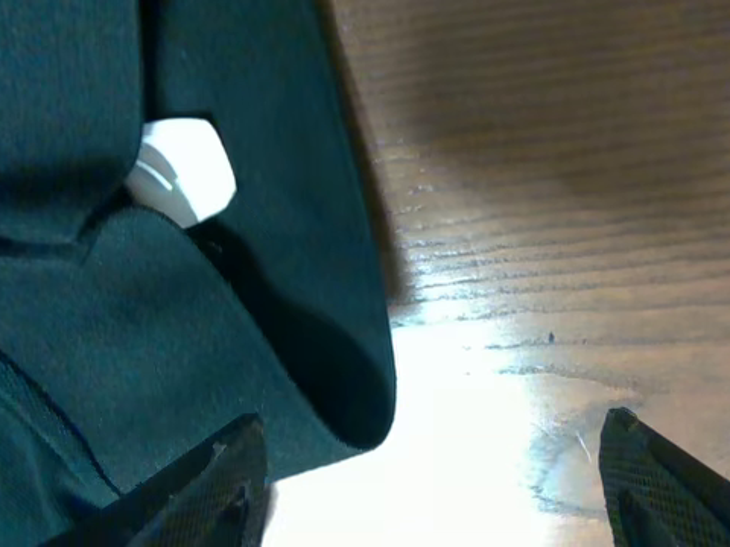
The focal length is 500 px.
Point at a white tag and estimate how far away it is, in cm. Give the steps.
Position in the image: (183, 172)
Edges: (155, 121), (200, 222)
Size in pixels = sqrt((200 - 155)^2 + (222 - 121)^2) = 111 px
Real size ≈ 3.3 cm
Distance = focal length * real size / size in pixels = 500 * 3.3 / 111 = 14.9 cm
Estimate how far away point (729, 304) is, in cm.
15.8
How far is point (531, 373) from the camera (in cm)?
16.6
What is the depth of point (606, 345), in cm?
16.3
